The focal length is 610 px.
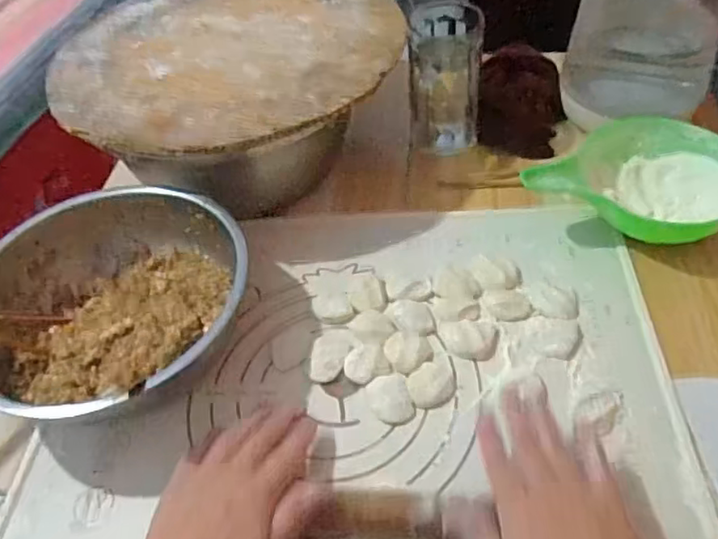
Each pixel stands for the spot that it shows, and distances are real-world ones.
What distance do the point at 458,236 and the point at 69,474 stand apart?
0.389 meters

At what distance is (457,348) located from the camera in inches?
19.93

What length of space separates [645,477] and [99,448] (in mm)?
405

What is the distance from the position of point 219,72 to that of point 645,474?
49.8 centimetres

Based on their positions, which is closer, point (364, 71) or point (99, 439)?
point (99, 439)

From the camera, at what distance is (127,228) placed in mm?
590

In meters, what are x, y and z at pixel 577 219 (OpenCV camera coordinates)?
(0.212, -0.048, 0.592)

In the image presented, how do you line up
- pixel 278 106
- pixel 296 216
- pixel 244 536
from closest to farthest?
pixel 244 536 → pixel 278 106 → pixel 296 216

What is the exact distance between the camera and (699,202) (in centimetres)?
56.6

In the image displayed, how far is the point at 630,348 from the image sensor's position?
49.6cm

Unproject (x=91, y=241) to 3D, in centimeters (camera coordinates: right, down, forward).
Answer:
(-25.1, -2.6, 57.9)

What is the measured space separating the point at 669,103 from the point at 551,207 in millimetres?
207

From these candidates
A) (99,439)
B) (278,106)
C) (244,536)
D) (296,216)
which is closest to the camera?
(244,536)

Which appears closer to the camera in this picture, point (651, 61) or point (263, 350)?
point (263, 350)

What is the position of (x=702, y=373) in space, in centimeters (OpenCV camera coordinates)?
(26.7, 8.1, 47.5)

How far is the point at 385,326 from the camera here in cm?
52.5

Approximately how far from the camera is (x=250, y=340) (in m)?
0.532

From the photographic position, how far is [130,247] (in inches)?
23.38

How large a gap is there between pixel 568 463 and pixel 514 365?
11.6 cm

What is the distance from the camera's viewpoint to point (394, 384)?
1.598 feet

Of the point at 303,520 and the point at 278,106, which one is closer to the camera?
the point at 303,520

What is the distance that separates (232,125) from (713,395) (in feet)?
1.445

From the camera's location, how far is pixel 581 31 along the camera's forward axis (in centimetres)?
66.0
